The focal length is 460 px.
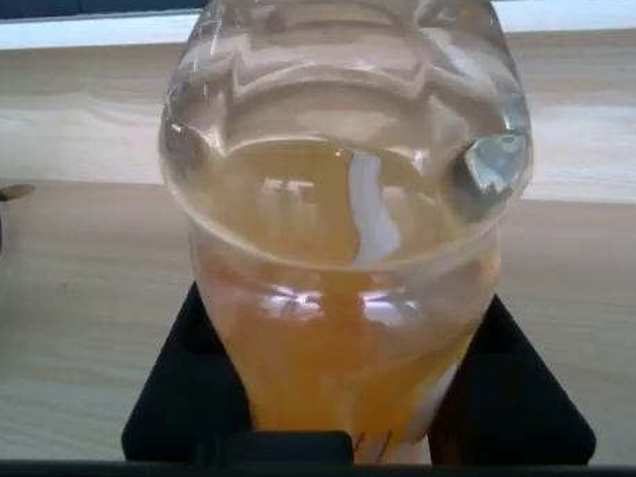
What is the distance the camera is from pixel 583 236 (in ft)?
1.245

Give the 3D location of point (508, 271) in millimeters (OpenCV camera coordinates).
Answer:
(140, 24, 343)

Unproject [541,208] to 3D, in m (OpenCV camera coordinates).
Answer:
(0.205, -0.028, 0.426)

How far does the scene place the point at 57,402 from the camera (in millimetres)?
249

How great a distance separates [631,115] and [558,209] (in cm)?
9.5

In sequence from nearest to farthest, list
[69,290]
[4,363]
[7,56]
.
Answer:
[4,363] < [69,290] < [7,56]

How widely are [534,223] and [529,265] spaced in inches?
2.75

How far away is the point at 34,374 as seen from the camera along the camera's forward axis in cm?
26.7

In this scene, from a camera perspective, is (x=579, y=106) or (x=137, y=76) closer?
(x=579, y=106)

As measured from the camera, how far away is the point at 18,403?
248mm

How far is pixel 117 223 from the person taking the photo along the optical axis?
0.435 m

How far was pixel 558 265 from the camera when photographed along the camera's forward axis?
1.133 feet

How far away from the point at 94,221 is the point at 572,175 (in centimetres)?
45.5

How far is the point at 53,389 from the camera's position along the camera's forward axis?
25.7 cm

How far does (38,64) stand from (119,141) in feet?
0.375

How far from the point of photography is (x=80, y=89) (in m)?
0.485

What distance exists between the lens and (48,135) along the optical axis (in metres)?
0.521

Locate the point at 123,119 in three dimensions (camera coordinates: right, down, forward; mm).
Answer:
(-214, -131, 493)

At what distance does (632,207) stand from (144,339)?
1.400ft

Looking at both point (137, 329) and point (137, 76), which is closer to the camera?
point (137, 329)

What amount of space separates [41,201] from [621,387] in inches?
21.17

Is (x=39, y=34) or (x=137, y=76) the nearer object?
(x=39, y=34)

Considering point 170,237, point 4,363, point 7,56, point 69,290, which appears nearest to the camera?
point 4,363
